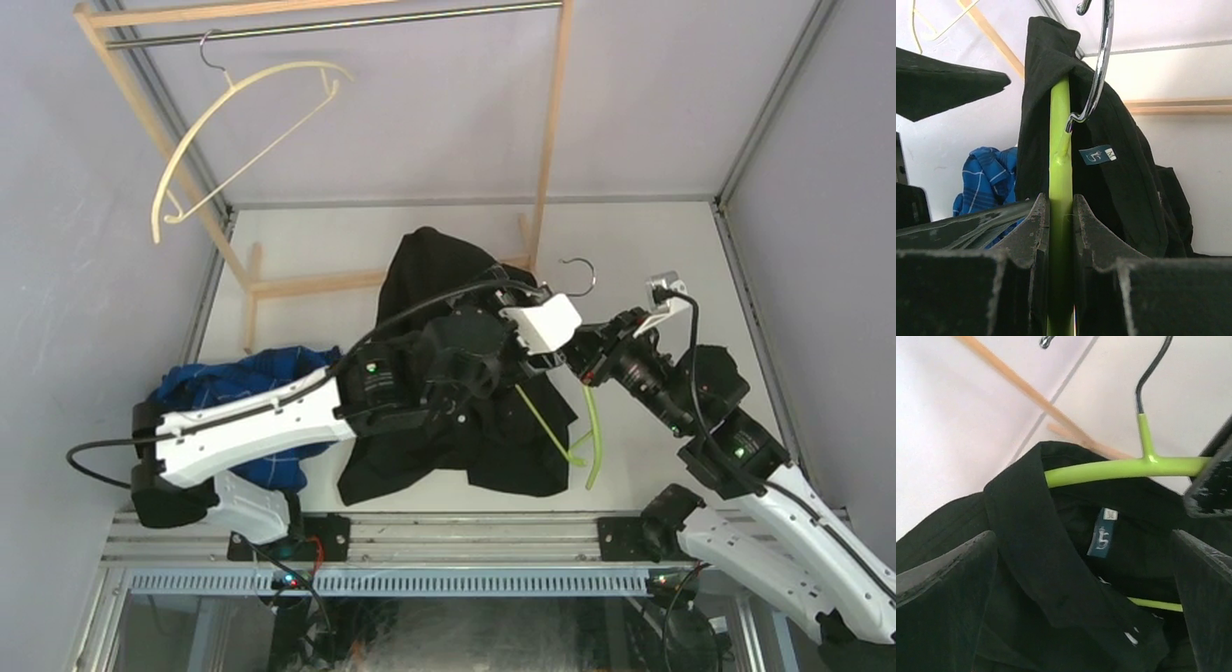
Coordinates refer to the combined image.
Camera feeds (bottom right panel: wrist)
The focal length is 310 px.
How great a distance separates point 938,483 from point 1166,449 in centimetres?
49.8

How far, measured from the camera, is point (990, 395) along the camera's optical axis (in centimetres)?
66.9

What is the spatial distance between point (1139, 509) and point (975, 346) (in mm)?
305

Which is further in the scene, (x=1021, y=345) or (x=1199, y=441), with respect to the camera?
(x=1021, y=345)

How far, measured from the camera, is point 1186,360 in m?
0.545

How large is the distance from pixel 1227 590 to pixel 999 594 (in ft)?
0.558

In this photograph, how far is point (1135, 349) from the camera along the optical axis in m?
0.630

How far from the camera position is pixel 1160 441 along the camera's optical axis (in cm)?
52.7

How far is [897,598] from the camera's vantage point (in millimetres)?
75

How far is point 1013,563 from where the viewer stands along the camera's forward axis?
173 millimetres

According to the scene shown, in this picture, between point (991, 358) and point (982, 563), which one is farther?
point (991, 358)

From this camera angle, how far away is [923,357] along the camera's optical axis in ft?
1.847

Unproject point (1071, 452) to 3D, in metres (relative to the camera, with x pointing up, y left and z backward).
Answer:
(0.030, -0.004, -0.175)

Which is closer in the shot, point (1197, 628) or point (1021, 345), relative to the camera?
point (1197, 628)

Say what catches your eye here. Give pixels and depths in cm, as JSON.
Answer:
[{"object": "shirt", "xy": [1030, 562], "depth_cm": 16.8}]

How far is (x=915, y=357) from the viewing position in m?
0.556

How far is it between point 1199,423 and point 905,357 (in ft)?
1.699

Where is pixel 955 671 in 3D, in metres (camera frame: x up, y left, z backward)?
(-0.055, 0.036, -0.103)
